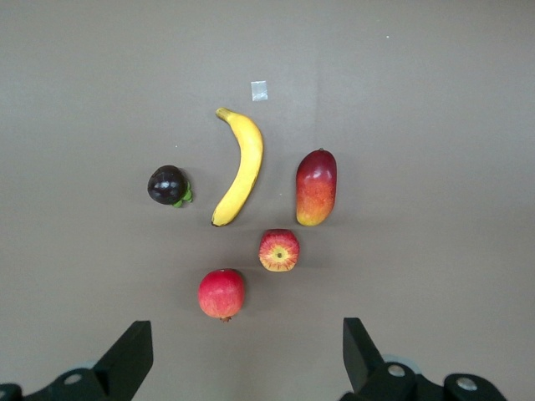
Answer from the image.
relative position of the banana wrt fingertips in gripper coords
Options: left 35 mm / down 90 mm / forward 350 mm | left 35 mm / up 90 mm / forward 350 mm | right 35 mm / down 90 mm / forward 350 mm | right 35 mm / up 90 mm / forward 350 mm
left 35 mm / up 90 mm / forward 350 mm
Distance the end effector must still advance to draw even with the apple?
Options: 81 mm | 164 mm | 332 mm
332 mm
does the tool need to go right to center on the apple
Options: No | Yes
Yes
